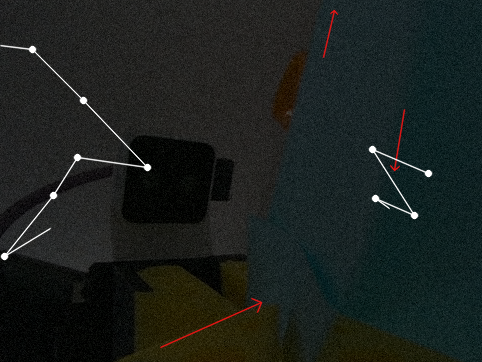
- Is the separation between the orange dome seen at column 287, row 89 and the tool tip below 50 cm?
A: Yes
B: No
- A: Yes
